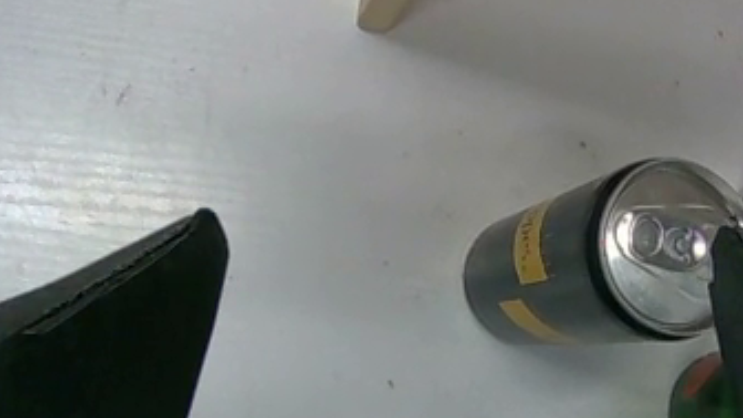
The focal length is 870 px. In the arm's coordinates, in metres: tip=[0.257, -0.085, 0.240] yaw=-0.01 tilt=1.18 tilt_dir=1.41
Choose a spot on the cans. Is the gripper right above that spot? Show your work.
Cans: at (600, 253)
Where the gripper would land: (295, 320)
Error right in the picture ~ 0.070 m
Error up in the picture ~ 0.014 m
Picture right, in the arm's axes = (cos(yaw), sin(yaw)) = (cos(-0.01), sin(-0.01)) = (1.000, -0.010)
Picture up, in the arm's axes = (-sin(yaw), cos(yaw)) = (0.010, 1.000)
Move = error right * picture right + error up * picture up = 0.070 * (1.000, -0.010) + 0.014 * (0.010, 1.000) = (0.070, 0.013) m
Goal = tip + move = (0.257, -0.085) + (0.070, 0.013) = (0.327, -0.072) m
Distance to move = sqrt(0.070**2 + 0.013**2) = 0.071 m
Lined up (within 0.02 m)? 0.071 >= 0.02, so no
